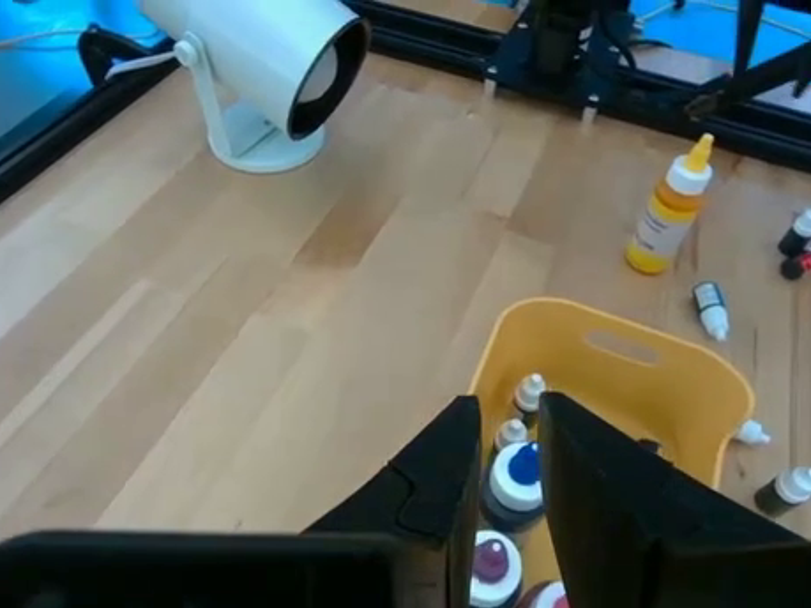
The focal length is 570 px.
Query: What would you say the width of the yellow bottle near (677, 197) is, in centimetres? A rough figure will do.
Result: 3 cm.
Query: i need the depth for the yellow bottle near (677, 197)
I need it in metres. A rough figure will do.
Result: 0.40 m.
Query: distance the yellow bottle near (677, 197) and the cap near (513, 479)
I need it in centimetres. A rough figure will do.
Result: 26 cm.
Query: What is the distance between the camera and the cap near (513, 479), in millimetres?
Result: 250 mm.
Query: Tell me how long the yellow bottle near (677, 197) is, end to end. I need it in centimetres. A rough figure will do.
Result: 11 cm.
